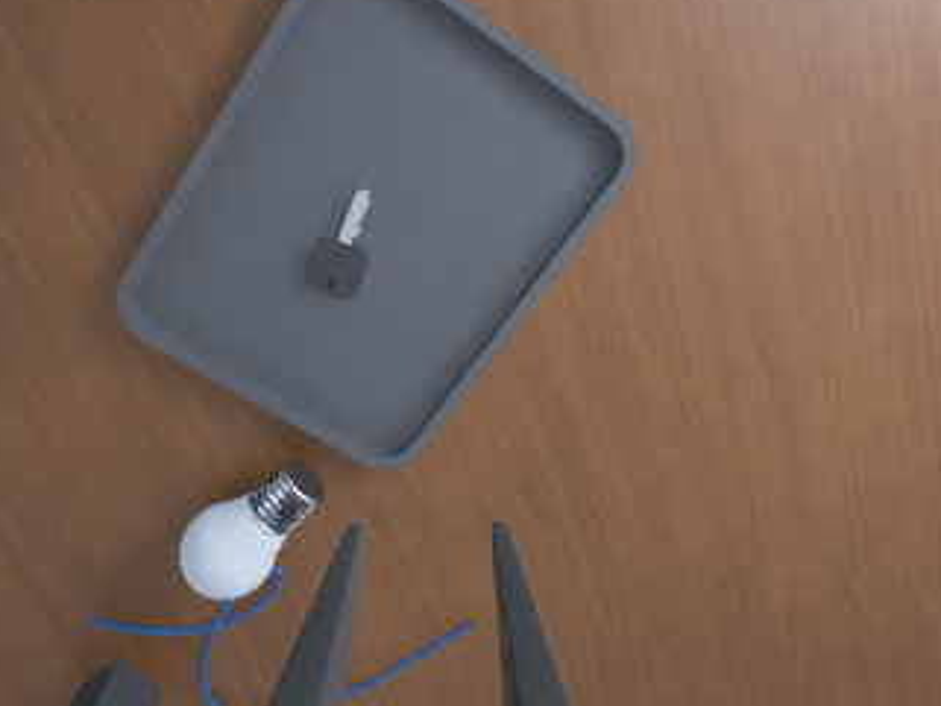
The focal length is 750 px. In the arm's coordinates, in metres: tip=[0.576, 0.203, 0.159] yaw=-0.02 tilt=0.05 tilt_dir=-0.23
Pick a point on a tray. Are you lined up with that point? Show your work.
Tray: pixel (435, 224)
Spot straight below the gripper: (414, 203)
Gap right in the picture ≈ 0.009 m
Gap up in the picture ≈ -0.010 m
Picture right, in the arm's axes = (cos(yaw), sin(yaw)) = (cos(-0.02), sin(-0.02)) = (1.000, -0.020)
Picture up, in the arm's axes = (-sin(yaw), cos(yaw)) = (0.020, 1.000)
Move = gap right * picture right + gap up * picture up = 0.009 * (1.000, -0.020) + (-0.010) * (0.020, 1.000) = (0.009, -0.010) m
New position = tip + move = (0.576, 0.203) + (0.009, -0.010) = (0.585, 0.193) m
Length of the move = sqrt(0.009^2 + (-0.010)^2) = 0.013 m
Lined up (within 0.02 m)? 0.013 < 0.02, so yes
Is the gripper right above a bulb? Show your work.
Bulb: pixel (247, 531)
Spot straight below the gripper: (414, 203)
Gap right in the picture ≈ -0.080 m
Gap up in the picture ≈ -0.144 m
Picture right, in the arm's axes = (cos(yaw), sin(yaw)) = (cos(-0.02), sin(-0.02)) = (1.000, -0.020)
Picture up, in the arm's axes = (-sin(yaw), cos(yaw)) = (0.020, 1.000)
Move = gap right * picture right + gap up * picture up = -0.080 * (1.000, -0.020) + (-0.144) * (0.020, 1.000) = (-0.083, -0.142) m
New position = tip + move = (0.576, 0.203) + (-0.083, -0.142) = (0.493, 0.061) m
Length of the move = sqrt((-0.083)^2 + (-0.142)^2) = 0.164 m
Lined up (within 0.02 m)? 0.164 >= 0.02, so no
